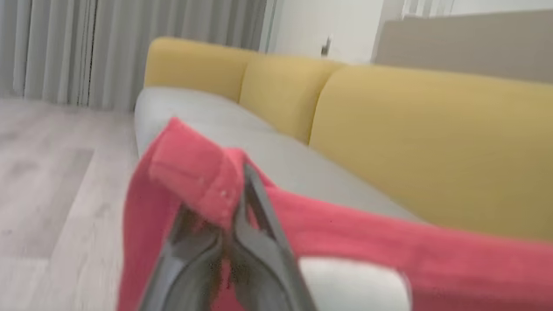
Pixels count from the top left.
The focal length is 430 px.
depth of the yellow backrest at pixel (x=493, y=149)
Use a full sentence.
Relative to the camera, the yellow backrest at pixel (x=493, y=149) sits at a depth of 90.2 centimetres.
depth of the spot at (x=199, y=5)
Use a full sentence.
Relative to the camera, the spot at (x=199, y=5) sits at a depth of 347.5 centimetres.
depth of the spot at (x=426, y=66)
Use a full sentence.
Relative to the camera, the spot at (x=426, y=66) sits at a depth of 163.5 centimetres.
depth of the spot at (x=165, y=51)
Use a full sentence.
Relative to the camera, the spot at (x=165, y=51) sits at a depth of 271.8 centimetres.
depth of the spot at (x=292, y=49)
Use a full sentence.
Relative to the camera, the spot at (x=292, y=49) sits at a depth of 292.0 centimetres.
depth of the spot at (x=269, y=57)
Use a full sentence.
Relative to the camera, the spot at (x=269, y=57) sits at a depth of 246.8 centimetres.
